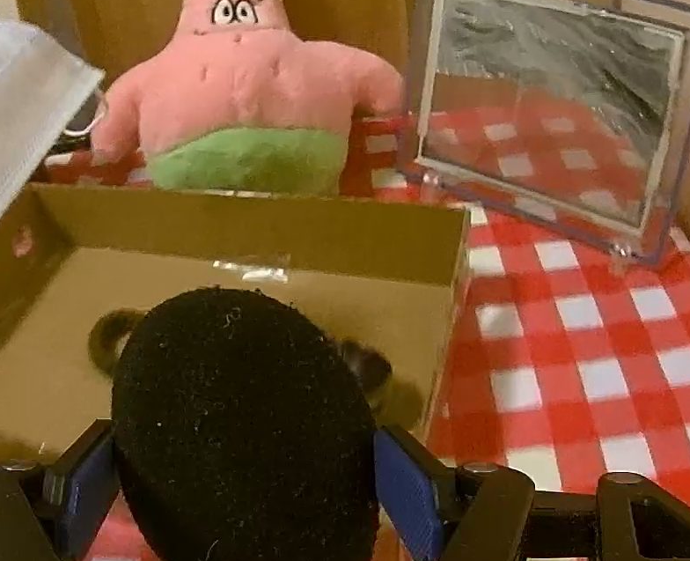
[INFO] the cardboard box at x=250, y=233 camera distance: 44cm.
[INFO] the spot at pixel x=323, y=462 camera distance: 12cm.
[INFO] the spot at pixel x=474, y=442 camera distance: 34cm.
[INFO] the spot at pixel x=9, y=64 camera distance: 24cm.
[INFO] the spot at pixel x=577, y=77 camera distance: 41cm.
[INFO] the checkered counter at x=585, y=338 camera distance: 39cm.
